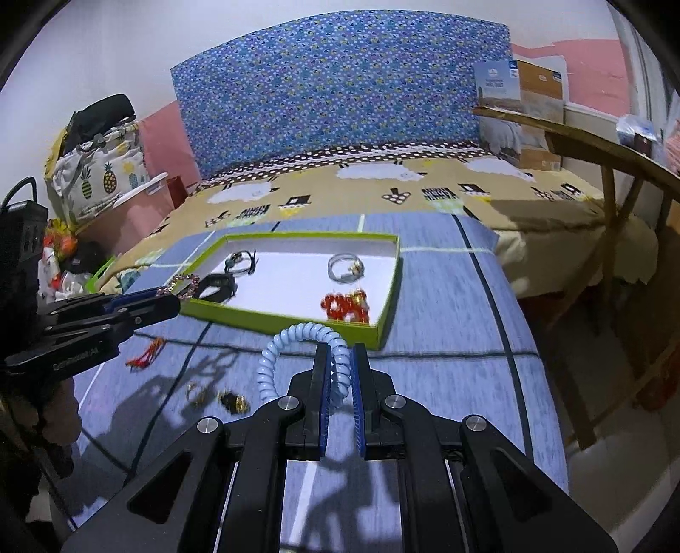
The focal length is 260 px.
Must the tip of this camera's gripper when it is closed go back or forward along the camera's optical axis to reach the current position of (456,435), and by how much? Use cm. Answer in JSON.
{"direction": "back", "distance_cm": 6.9}

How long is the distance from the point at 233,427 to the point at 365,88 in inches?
57.54

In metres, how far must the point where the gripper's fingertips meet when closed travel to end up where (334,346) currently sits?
0.008

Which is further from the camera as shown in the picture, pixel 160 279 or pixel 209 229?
pixel 209 229

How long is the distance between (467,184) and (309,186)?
543mm

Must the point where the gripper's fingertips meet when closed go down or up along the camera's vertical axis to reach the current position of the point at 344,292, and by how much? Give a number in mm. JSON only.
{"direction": "up", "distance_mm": 30}

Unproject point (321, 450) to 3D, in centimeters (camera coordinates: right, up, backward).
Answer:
(-0.5, -4.5, -6.1)

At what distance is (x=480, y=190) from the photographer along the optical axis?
0.672 meters

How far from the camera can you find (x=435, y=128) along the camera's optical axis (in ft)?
3.817

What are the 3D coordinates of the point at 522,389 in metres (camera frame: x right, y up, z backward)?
(0.149, -0.084, -0.161)

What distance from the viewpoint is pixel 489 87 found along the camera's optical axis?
829mm

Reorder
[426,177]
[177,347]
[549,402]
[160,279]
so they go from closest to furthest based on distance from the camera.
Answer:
[549,402] → [177,347] → [160,279] → [426,177]

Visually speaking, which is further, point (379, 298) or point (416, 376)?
point (379, 298)

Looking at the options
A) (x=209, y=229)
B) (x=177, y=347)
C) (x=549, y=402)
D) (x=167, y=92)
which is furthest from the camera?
(x=167, y=92)

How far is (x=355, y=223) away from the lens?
41.5 cm

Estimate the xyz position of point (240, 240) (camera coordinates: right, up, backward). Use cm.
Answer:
(-15.6, 7.3, -39.3)

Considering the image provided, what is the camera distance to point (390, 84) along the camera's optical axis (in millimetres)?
1035

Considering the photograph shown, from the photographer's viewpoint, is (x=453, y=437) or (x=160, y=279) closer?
(x=453, y=437)

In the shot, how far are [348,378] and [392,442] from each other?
2.21 inches

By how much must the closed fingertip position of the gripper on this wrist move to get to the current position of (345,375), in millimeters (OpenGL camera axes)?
(2, -5, 14)

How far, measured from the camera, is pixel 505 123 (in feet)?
2.755

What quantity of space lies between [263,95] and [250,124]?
0.185m

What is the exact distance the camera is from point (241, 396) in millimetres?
191

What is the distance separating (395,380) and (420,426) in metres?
0.141

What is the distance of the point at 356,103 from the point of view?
3.672 ft

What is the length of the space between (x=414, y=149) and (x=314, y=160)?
50.5cm

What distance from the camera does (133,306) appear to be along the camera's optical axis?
141mm
